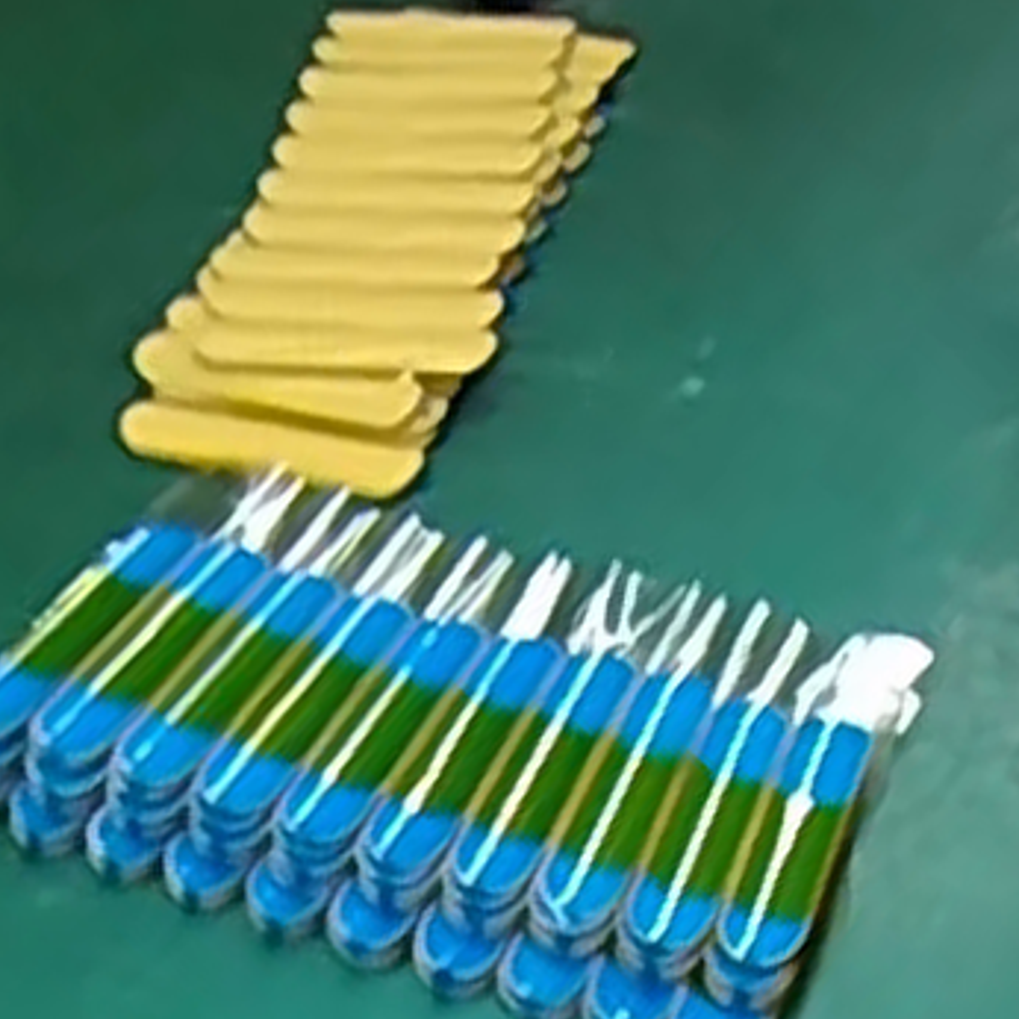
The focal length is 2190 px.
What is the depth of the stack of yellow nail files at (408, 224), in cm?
50.5
